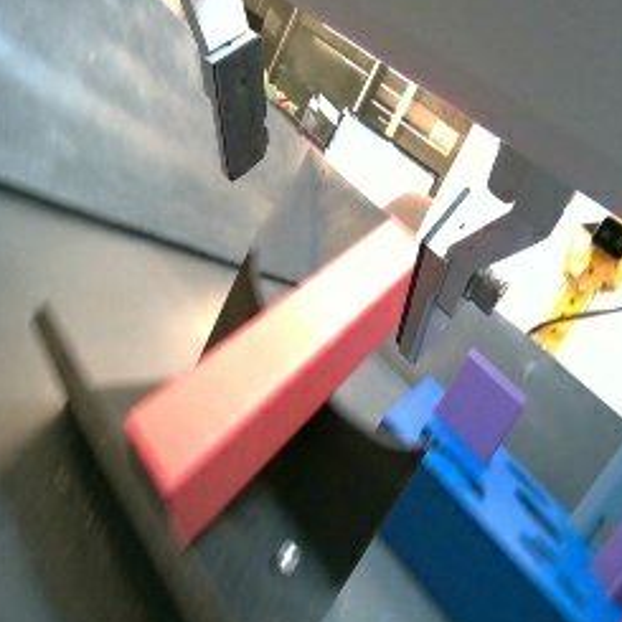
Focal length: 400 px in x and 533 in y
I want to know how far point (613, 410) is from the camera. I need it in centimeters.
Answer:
Around 50.9 cm
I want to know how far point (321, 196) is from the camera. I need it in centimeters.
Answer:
Around 69.8 cm
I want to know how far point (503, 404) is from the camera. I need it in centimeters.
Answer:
Around 32.5 cm
